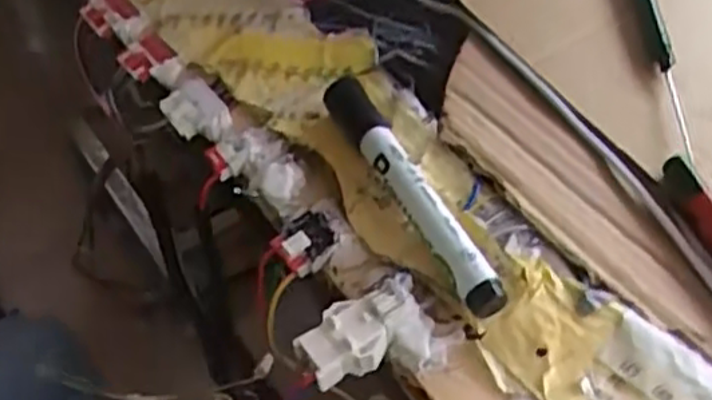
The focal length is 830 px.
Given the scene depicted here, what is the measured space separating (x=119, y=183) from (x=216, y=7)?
0.735m

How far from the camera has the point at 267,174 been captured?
37.2 centimetres

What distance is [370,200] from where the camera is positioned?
1.197 ft

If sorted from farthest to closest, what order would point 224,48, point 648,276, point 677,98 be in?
point 224,48, point 677,98, point 648,276

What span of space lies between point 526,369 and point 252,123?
0.581 ft

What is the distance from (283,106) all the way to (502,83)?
4.23 inches

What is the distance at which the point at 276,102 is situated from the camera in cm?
40.4

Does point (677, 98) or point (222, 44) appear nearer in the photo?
point (677, 98)

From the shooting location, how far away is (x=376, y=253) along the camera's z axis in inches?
13.56

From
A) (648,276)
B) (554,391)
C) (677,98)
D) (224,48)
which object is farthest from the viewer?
(224,48)

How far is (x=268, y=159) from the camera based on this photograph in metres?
0.379

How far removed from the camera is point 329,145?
375 millimetres

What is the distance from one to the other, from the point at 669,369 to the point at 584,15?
0.660ft

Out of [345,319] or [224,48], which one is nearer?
[345,319]

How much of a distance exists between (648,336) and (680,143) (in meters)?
0.109

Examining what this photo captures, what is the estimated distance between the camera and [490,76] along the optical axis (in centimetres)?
40.8

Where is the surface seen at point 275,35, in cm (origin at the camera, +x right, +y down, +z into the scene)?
(-4.2, -8.6, 43.7)

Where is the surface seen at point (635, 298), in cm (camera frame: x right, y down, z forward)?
(11.0, 3.9, 32.4)

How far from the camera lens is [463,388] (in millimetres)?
311

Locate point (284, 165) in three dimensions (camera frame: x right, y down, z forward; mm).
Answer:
(-32, -16, 376)

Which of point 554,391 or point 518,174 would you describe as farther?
point 518,174

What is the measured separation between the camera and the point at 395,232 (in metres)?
0.348

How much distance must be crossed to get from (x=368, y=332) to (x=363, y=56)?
0.164 m
